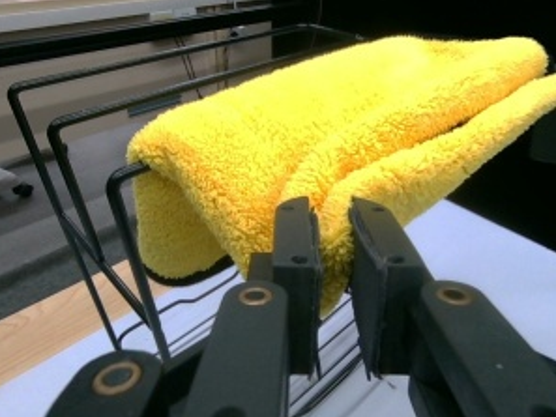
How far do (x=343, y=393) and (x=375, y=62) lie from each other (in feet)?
0.92

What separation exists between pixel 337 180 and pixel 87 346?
35.0cm

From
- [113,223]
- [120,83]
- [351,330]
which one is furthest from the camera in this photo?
[113,223]

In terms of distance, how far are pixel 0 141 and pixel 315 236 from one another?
140.5 cm

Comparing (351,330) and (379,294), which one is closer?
(379,294)

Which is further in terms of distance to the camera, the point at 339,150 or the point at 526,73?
the point at 526,73

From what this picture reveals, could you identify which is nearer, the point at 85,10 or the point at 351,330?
the point at 351,330

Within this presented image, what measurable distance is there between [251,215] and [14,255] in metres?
1.54

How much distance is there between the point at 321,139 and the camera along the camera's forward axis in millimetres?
131

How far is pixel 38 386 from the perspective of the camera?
0.35m

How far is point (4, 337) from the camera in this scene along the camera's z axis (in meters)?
0.41

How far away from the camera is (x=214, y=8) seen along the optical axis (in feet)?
4.70

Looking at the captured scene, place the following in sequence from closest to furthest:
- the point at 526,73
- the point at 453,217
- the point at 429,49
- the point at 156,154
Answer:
the point at 156,154 → the point at 526,73 → the point at 429,49 → the point at 453,217

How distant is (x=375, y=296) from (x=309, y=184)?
0.148 feet

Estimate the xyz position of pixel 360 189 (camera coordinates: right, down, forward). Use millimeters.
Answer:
(23, -5, 112)

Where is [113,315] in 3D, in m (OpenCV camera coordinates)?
(-0.169, 0.110, 0.420)

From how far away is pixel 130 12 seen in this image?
1242 millimetres

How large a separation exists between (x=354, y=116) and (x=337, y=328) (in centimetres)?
29.7

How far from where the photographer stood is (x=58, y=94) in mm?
1256

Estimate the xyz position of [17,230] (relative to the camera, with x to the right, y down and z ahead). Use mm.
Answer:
(-929, 80, 1463)

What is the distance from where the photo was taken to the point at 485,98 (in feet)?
0.46

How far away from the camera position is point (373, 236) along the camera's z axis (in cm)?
8.4

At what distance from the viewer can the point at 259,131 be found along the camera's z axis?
0.12m
